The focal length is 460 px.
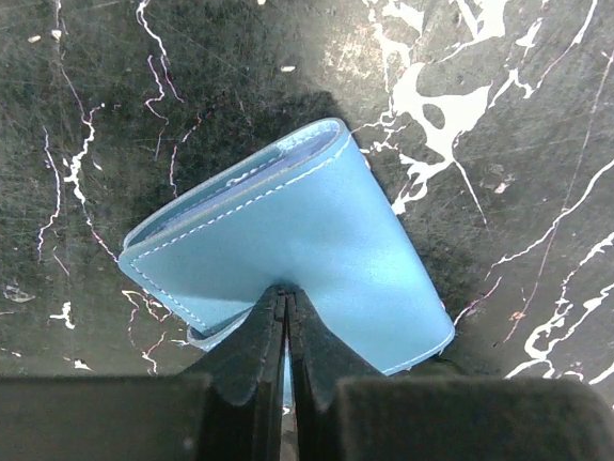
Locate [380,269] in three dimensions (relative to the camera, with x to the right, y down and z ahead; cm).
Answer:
(2.3, 1.2, 14.4)

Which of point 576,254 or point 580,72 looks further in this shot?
point 576,254

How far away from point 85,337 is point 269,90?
126mm

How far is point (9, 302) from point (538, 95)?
18.5cm

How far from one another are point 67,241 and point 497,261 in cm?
15.1

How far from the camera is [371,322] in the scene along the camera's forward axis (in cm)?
15.9

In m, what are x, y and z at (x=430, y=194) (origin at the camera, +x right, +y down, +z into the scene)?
(0.039, -0.011, 0.148)

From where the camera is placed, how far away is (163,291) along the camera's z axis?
13.9cm

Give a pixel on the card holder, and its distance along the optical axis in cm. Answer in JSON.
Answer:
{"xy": [308, 224], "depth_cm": 12.9}

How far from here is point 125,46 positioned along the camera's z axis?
10.8 centimetres

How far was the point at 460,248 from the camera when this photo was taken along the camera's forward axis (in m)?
0.17

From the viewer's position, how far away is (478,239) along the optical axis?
0.538ft

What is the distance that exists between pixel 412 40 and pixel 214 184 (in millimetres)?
63

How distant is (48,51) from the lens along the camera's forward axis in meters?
0.11

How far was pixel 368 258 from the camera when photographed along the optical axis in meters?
0.14

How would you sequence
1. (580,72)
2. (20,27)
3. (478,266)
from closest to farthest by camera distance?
1. (20,27)
2. (580,72)
3. (478,266)

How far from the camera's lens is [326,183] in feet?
0.40

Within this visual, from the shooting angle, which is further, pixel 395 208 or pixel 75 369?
pixel 75 369
